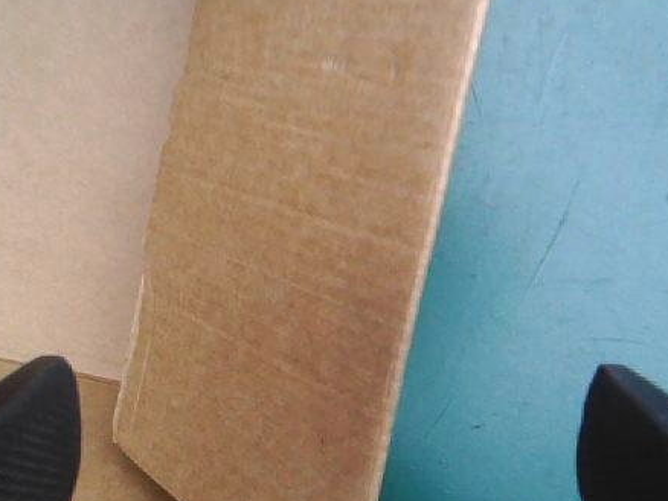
Compute the depth of the spot at (404, 454) in camera coordinates. The distance between the lens and the spot at (404, 454) is 0.281 m.
Estimate how far from the lens the spot at (565, 99) is. The camera sees the spot at (565, 99) at a depth of 0.263 m.
Which is nearer to the camera, would you say: the spot at (28, 492) or the spot at (610, 73)? Looking at the spot at (28, 492) and the spot at (610, 73), the camera sits closer to the spot at (28, 492).
Depth-wise, which is further back, the spot at (505, 216) or the spot at (31, 381)? Comparing how far the spot at (505, 216) and the spot at (31, 381) are from the camera, the farther is the spot at (505, 216).
How far is the spot at (34, 57) from me, looking through this camera? Measured from the camera, the spot at (34, 57) is 0.271 m away.
Tell me the distance between the spot at (565, 99) and the spot at (34, 57). From the spot at (565, 99) to the spot at (34, 57) it is 0.191 m.
I need the actual distance from the spot at (404, 454) to the spot at (28, 492), not the on-screen one. The direct distance between the spot at (404, 454) and the spot at (28, 492) works out to 0.194 m.
